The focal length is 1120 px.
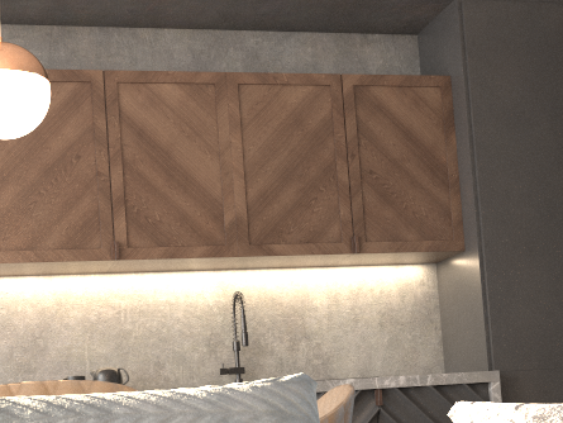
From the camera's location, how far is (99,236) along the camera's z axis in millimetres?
4984

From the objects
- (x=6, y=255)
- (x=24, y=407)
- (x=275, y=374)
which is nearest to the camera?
(x=24, y=407)

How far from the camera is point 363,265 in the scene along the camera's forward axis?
566 cm

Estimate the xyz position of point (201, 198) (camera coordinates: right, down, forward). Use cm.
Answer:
(-36, -6, 515)

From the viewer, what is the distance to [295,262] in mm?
5420

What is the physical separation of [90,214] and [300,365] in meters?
1.29

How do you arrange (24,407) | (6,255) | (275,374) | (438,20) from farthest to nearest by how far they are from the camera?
1. (438,20)
2. (275,374)
3. (6,255)
4. (24,407)

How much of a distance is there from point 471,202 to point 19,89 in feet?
9.97

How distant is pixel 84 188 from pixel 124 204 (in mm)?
192

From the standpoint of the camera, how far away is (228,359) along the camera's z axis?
17.6 feet

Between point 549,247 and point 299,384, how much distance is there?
4.36 metres

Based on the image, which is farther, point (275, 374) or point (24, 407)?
point (275, 374)

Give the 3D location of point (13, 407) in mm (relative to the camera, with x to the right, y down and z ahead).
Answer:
(-272, 197, 1113)

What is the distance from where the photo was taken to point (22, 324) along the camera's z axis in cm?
514

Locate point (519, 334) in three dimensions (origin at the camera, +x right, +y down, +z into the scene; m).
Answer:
(1.12, 0.58, 5.26)

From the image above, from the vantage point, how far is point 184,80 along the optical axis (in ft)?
17.2

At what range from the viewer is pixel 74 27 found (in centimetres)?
553

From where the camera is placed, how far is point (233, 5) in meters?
5.44

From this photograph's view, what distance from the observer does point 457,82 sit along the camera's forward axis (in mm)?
5555

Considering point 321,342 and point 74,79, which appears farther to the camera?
point 321,342

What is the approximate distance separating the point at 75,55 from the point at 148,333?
1382mm

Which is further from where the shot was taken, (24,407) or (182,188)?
(182,188)

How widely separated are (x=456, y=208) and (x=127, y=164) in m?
1.60
